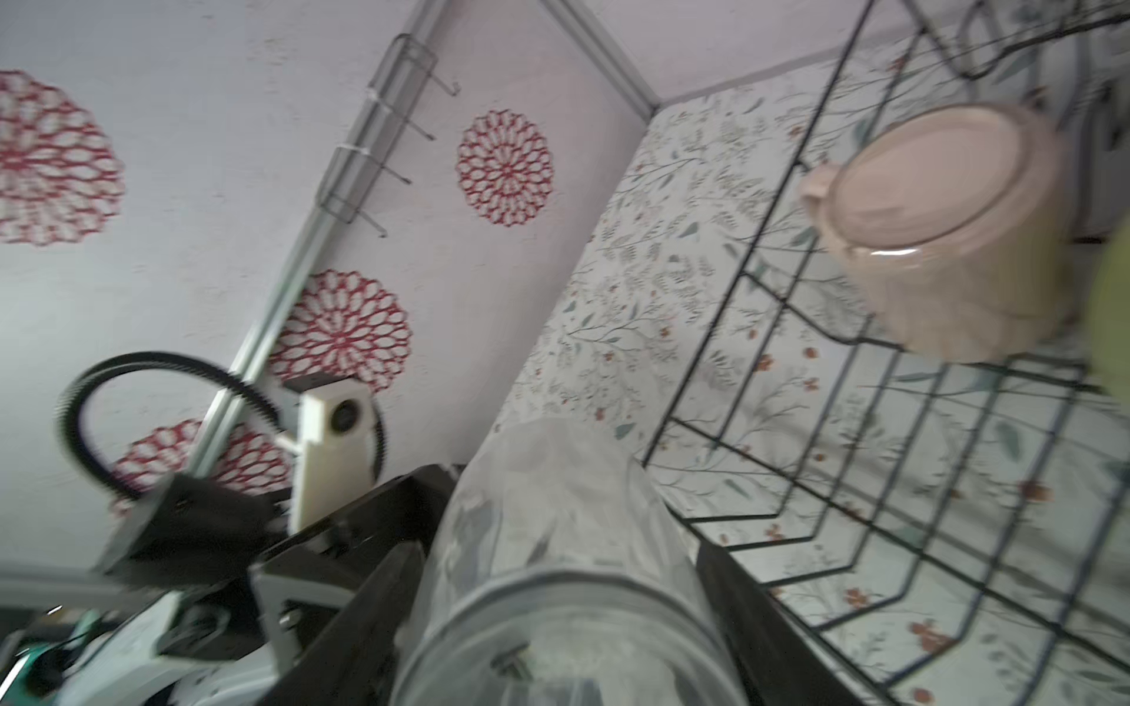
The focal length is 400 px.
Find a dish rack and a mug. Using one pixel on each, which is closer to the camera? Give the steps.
Dish rack: at (990, 45), depth ≈ 31.6 cm
Mug: at (939, 216), depth ≈ 17.1 cm
Depths: 17.1 < 31.6
Closer: mug
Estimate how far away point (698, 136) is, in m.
0.567
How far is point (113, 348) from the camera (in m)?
0.500
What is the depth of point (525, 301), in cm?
74.7
